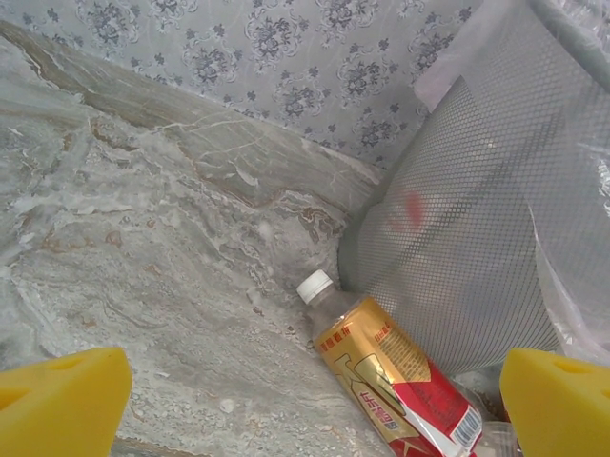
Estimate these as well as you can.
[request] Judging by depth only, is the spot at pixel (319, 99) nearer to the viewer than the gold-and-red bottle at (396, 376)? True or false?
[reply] false
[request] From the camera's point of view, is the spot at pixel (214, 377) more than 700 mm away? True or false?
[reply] false
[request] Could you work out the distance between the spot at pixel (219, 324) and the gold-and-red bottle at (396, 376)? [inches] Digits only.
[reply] 5.9
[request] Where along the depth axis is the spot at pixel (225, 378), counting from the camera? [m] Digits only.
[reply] 0.294
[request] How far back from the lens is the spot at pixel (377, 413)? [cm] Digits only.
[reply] 29.6
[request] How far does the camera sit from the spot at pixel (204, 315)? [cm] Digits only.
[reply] 31.5
